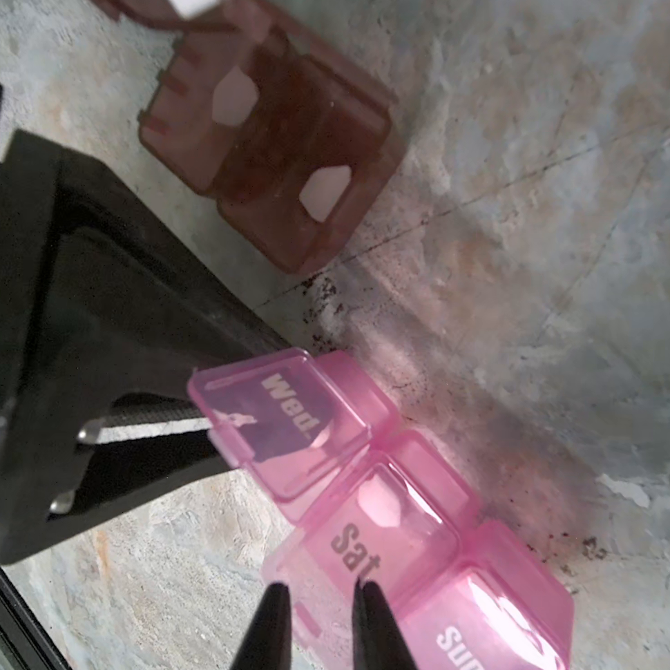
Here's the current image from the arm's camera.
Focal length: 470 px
> Tell me the along-axis distance from the gripper's tips to the pink three-cell pillbox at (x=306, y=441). In cm, please. Just the number.
1.9
> To get the pink three-cell pillbox straight ahead of the gripper, up or down in its camera view?
up
